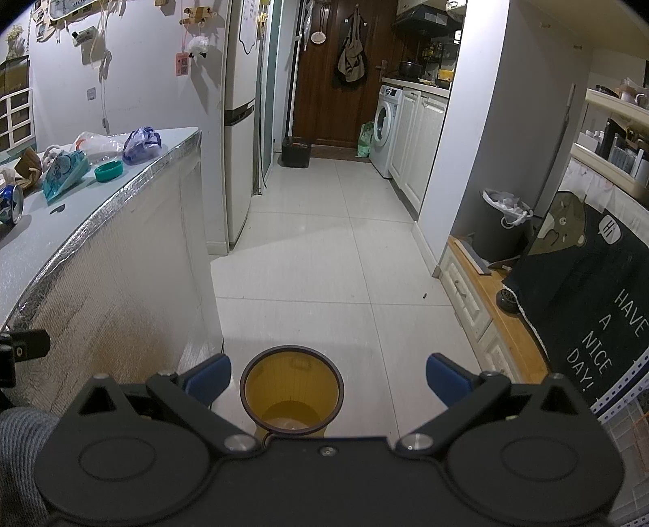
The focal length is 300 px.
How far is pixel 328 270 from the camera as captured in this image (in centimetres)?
147.6

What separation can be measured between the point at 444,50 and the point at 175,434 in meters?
3.134

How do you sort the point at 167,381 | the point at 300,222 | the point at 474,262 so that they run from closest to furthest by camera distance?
the point at 167,381 → the point at 474,262 → the point at 300,222

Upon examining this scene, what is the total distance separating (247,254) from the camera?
1.498 m

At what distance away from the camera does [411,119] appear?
193.1 cm

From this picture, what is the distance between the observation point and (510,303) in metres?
0.978

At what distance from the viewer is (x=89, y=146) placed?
0.387 m

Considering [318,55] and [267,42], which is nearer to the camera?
[267,42]

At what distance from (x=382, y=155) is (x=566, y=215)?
209.5 centimetres

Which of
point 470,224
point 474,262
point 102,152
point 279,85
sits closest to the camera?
point 102,152

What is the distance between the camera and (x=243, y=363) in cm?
101.3

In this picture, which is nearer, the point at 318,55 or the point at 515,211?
the point at 515,211

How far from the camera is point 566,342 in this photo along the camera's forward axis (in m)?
0.719

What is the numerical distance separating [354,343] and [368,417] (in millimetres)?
316

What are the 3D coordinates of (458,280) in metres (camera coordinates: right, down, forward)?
(0.577, -0.007, 1.306)

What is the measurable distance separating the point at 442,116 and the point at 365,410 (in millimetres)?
1550

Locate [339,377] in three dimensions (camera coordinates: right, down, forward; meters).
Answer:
(0.018, 0.235, 0.721)

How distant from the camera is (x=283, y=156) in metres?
2.499

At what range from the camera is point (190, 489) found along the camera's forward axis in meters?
0.039

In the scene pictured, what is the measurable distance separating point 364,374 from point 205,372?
0.994 m

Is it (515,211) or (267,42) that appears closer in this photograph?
(515,211)

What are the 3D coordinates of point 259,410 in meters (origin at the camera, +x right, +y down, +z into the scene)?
(-0.216, 0.381, 0.821)

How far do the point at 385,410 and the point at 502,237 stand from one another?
2.806 feet
